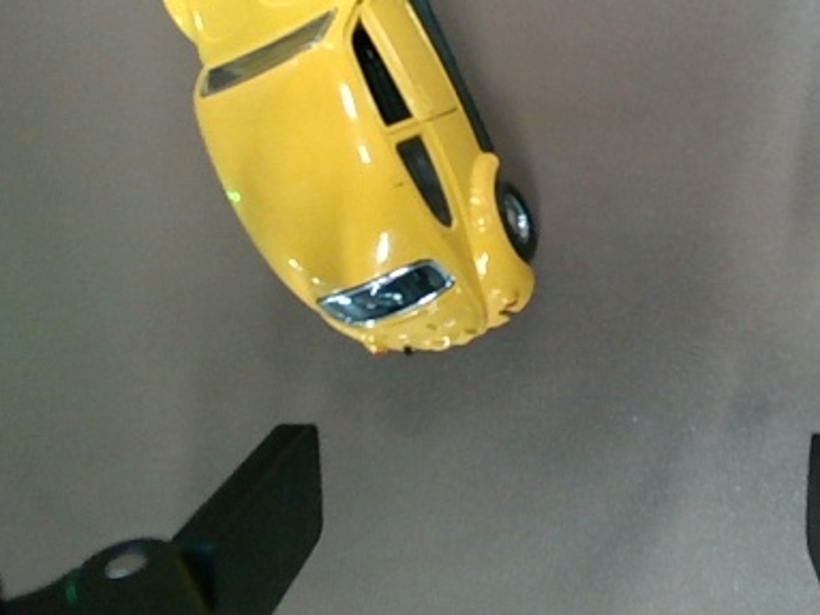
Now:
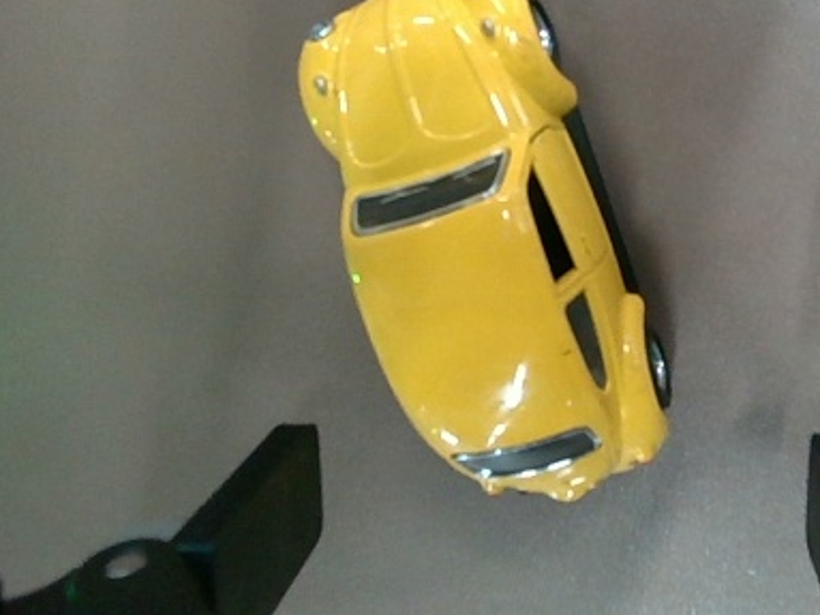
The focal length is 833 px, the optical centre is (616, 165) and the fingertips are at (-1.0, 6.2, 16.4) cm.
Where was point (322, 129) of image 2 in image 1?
[177, 15]
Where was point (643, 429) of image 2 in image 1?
[503, 276]
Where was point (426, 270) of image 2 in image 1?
[265, 119]
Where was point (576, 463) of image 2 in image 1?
[437, 302]
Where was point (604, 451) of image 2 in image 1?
[461, 290]
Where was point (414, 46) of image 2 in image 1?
out of view
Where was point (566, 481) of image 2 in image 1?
[435, 324]
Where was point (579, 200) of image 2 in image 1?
[417, 59]
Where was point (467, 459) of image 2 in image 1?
[333, 303]
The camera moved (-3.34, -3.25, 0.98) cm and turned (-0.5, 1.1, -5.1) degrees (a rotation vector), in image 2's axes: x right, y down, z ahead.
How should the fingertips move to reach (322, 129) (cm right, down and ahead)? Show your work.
Same point in image 1: (177, 15)
Lens distortion: small
Corrected for the turn = (177, 15) rotated by (0.5, -1.1, 5.1) degrees = (171, -34)
Disparity in y = -34 - 129 = -163 px
Pixels from centre = -34 - 165 = -199 px
Depth = (focal length · move down - pixels from centre · move ahead) / disparity = (833 · (-3.25) - (-199) · 0.98) / (-163) = (-2707.25 - (-195.02)) / (-163) = -2512.23 / (-163) = 15.4 cm
Right of the camera = (x - centre x) · depth / focal length = (322 - 616) · 15.4 / 833 = -5.4 cm
Down from the camera = (y - centre y) · depth / focal length = (129 - 165) · 15.4 / 833 = -0.7 cm
Offset = (right, down, depth) - fingertips = (-5.4, -0.7, 15.4) - (-1.0, 6.2, 16.4) = (-4.4, -6.9, -1.0) cm
If I closed now, would that point be between the fingertips? no
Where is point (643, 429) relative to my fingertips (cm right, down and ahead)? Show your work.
Same point in image 1: (503, 276)
Lens distortion: small
Corrected for the turn = (503, 276) rotated by (0.5, -1.1, 5.1) degrees = (478, 258)
Disparity in y = 258 - 429 = -171 px
Pixels from centre = 258 - 165 = 93 px
Depth = (focal length · move down - pixels from centre · move ahead) / disparity = (833 · (-3.25) - 93 · 0.98) / (-171) = (-2707.25 - 91.14) / (-171) = -2798.39 / (-171) = 16.4 cm
Right of the camera = (x - centre x) · depth / focal length = (643 - 616) · 16.4 / 833 = 0.5 cm
Down from the camera = (y - centre y) · depth / focal length = (429 - 165) · 16.4 / 833 = 5.2 cm
Offset = (right, down, depth) - fingertips = (0.5, 5.2, 16.4) - (-1.0, 6.2, 16.4) = (1.5, -1.0, 0.0) cm
If I closed now, would that point be between the fingertips? yes
